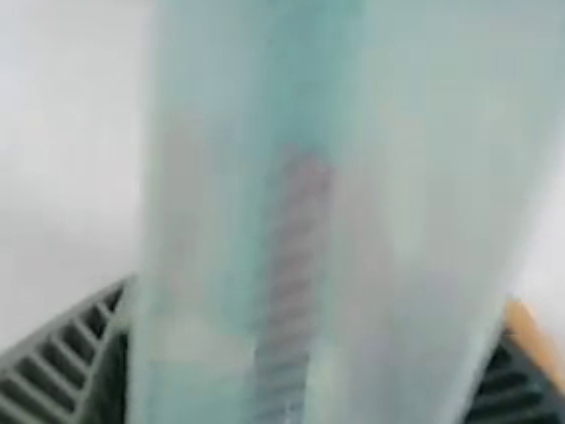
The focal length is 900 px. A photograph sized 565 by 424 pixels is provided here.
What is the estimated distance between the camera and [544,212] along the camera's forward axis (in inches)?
13.57

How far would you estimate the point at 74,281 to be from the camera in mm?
285

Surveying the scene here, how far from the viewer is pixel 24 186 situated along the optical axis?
0.31 meters

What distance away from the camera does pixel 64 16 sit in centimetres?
39.3

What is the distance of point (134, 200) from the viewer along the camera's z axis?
316mm

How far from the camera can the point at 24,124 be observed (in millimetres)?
337

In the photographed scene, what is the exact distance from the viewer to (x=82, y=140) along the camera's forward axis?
33.5 cm

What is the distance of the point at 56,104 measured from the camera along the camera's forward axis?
0.35m
